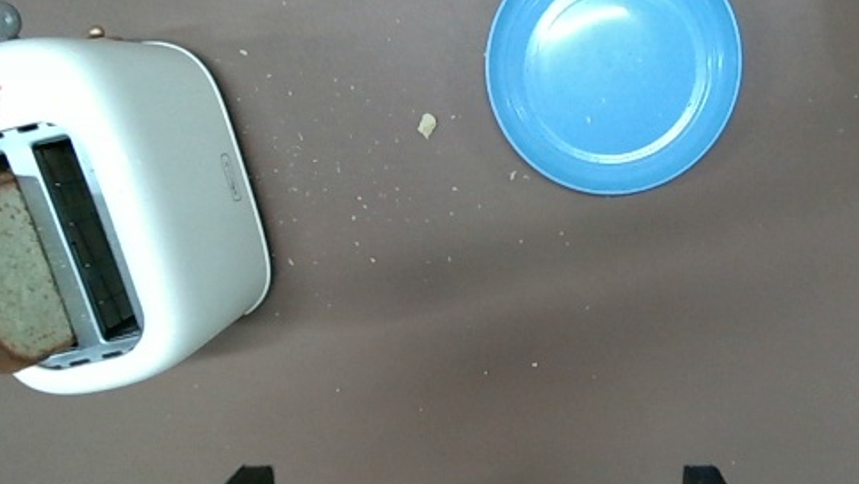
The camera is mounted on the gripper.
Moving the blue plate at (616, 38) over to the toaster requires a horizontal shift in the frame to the left.
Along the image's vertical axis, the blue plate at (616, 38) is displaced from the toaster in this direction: up.
